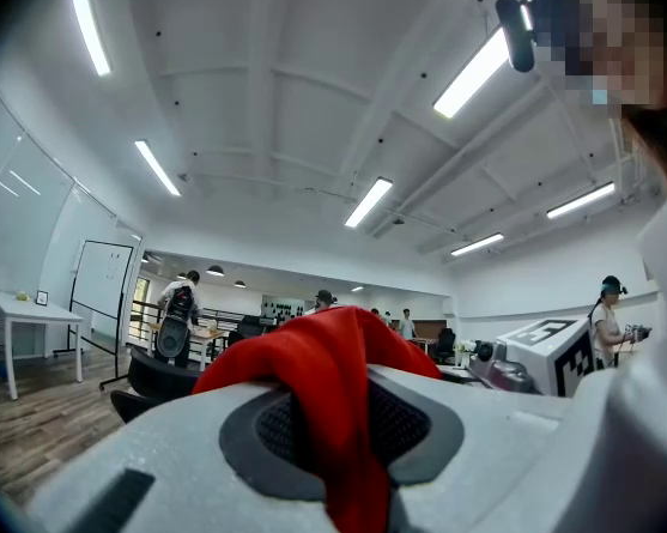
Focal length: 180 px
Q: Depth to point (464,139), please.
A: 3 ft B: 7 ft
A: B
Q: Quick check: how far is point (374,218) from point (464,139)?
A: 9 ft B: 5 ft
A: A
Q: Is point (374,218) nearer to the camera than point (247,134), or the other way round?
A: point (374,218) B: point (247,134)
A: B
